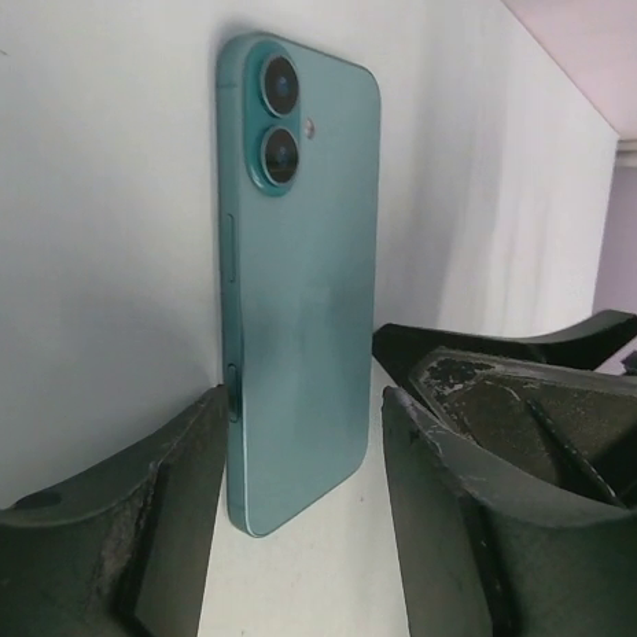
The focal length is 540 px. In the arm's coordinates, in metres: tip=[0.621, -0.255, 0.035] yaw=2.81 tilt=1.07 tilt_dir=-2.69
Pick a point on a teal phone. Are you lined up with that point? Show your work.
Teal phone: pixel (297, 109)
Where the gripper would land if it went straight down: (266, 389)
Error right in the image ≈ 0.011 m
Error up in the image ≈ 0.079 m
Image right, in the arm's axes = (cos(yaw), sin(yaw)) = (cos(2.81), sin(2.81)) = (-0.946, 0.326)
Image up, in the arm's axes = (-sin(yaw), cos(yaw)) = (-0.326, -0.946)
Move = error right × image right + error up × image up = 0.011 × (-0.946, 0.326) + 0.079 × (-0.326, -0.946) = (-0.036, -0.071) m
Target = tip + move = (0.621, -0.255) + (-0.036, -0.071) = (0.585, -0.326) m
Length of the move = √((-0.036)² + (-0.071)²) = 0.080 m
Lined up (within 0.02 m)? 0.080 ≥ 0.02, so no
